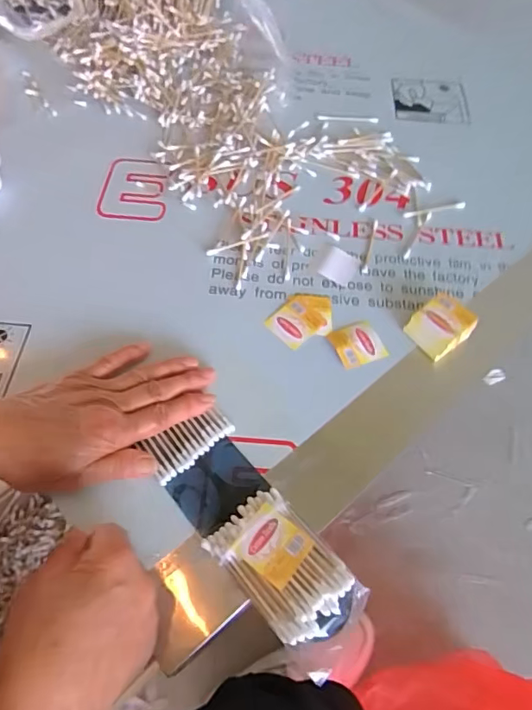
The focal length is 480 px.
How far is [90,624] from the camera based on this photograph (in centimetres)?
24.0

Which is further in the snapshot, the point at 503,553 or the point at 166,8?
the point at 503,553

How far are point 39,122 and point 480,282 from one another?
52.3 cm

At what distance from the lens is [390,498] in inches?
32.03

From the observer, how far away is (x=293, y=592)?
306 millimetres

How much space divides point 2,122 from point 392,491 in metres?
0.77

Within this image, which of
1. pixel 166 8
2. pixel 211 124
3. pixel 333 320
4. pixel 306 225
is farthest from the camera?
pixel 166 8

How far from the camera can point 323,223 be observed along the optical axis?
500 millimetres

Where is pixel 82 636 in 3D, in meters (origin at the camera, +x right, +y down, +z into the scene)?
(-0.089, 0.137, 0.236)

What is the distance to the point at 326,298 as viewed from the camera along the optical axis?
1.479 feet

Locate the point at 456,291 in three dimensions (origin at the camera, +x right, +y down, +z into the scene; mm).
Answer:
(181, -60, 461)

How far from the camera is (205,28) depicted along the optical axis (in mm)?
636

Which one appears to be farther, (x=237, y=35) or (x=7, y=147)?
(x=237, y=35)

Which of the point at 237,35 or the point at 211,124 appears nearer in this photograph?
the point at 211,124

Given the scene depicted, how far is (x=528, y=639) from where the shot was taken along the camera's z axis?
713 millimetres

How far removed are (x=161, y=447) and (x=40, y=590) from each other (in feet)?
0.44

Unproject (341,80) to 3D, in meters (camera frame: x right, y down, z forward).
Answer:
(0.099, -0.359, 0.635)

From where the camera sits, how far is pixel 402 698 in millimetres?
535

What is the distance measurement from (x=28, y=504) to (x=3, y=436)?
499mm

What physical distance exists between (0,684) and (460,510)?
0.75 m

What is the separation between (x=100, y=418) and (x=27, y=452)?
5.1 centimetres

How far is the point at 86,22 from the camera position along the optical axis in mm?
628

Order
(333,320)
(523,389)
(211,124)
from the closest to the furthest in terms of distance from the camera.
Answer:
1. (333,320)
2. (211,124)
3. (523,389)
